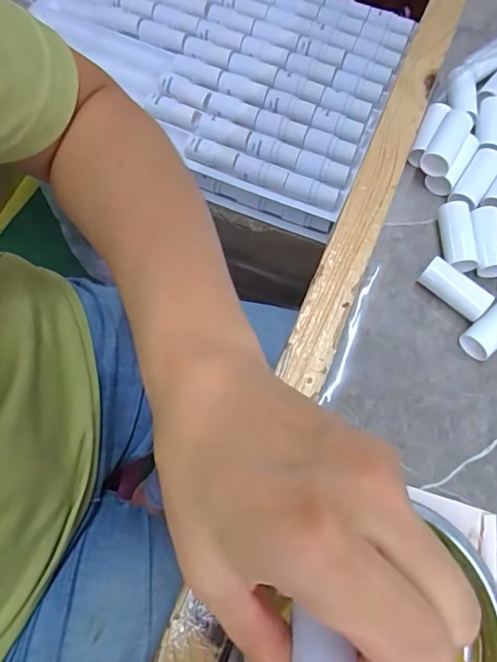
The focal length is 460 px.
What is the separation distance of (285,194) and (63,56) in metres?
0.271

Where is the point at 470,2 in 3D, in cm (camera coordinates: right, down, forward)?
(19.6, -29.1, 37.9)

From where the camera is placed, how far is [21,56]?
0.746 ft

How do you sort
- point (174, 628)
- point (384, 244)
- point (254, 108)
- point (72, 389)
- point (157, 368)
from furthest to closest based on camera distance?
1. point (254, 108)
2. point (72, 389)
3. point (384, 244)
4. point (174, 628)
5. point (157, 368)

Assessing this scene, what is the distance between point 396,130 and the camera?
314 mm

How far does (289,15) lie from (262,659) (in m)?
0.616

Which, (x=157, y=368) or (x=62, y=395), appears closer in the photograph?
(x=157, y=368)

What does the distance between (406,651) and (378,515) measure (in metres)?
0.031

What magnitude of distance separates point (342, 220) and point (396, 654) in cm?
23.9

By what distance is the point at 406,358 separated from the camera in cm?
29.0

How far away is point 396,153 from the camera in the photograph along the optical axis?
30.5 cm

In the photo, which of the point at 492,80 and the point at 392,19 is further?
the point at 392,19

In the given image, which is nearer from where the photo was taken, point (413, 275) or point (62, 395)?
point (413, 275)

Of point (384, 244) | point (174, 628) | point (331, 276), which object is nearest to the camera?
point (174, 628)

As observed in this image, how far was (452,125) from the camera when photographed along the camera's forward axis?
309 mm

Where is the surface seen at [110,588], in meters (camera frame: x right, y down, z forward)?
(-0.099, 0.185, 0.351)

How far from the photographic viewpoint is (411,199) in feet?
1.073

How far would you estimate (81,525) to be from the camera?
365 mm

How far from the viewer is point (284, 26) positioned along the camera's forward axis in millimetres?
527

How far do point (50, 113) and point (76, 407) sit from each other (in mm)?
204

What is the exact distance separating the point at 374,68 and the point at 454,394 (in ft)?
1.354

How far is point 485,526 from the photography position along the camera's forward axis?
25.5 cm

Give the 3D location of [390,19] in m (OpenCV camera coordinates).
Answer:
(0.172, -0.379, 0.528)
